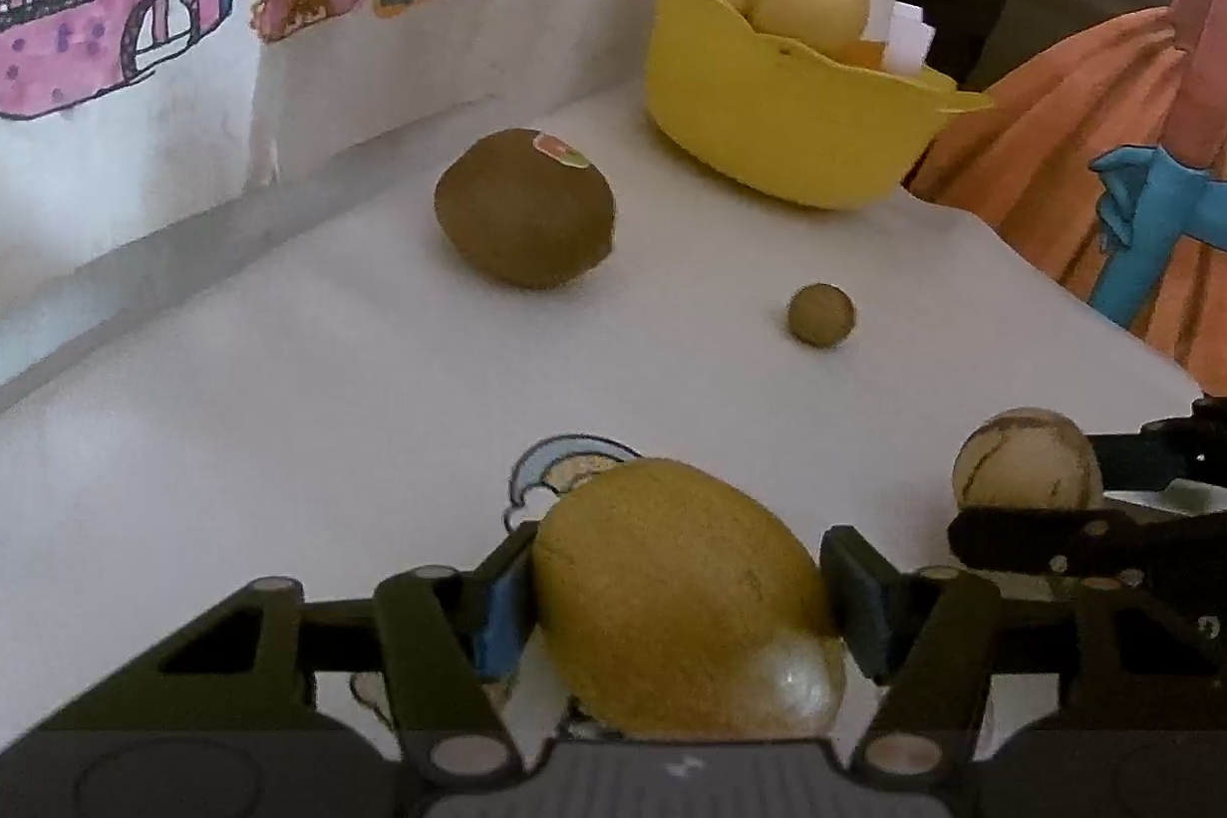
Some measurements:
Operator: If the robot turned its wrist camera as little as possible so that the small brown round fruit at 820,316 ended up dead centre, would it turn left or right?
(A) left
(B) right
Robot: B
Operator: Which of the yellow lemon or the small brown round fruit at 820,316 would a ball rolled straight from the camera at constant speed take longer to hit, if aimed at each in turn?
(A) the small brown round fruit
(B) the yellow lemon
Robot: A
